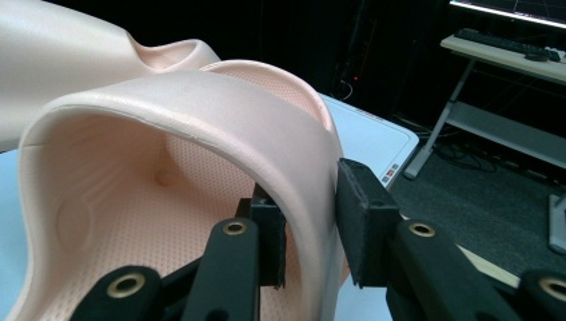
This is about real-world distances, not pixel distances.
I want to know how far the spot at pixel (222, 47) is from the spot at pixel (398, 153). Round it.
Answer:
roughly 1.31 meters
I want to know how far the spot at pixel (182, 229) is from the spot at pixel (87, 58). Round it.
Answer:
roughly 0.12 meters
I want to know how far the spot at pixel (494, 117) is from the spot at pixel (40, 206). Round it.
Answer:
roughly 2.04 meters
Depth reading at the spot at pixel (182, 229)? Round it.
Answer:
About 0.16 meters from the camera.
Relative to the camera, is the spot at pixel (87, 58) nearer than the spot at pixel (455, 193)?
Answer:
Yes
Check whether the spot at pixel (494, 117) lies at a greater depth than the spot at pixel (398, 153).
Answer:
Yes
